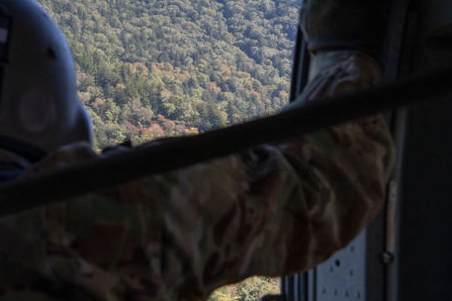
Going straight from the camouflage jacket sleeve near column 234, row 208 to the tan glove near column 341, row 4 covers 1.5 feet.
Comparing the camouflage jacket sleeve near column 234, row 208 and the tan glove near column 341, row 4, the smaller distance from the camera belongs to the camouflage jacket sleeve.
